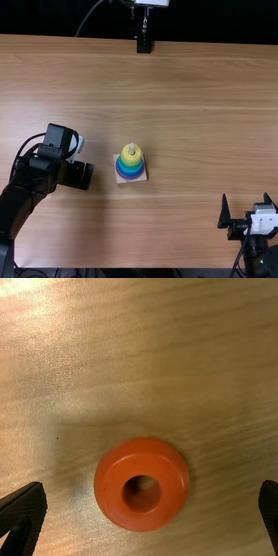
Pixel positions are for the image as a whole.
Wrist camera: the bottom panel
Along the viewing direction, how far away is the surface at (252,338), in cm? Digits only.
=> 10.4
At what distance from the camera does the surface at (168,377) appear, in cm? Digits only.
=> 10.7
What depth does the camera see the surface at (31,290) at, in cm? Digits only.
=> 9.9
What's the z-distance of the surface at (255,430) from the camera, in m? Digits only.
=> 0.113
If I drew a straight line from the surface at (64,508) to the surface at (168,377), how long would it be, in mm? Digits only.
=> 85
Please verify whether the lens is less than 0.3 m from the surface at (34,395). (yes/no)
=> Yes
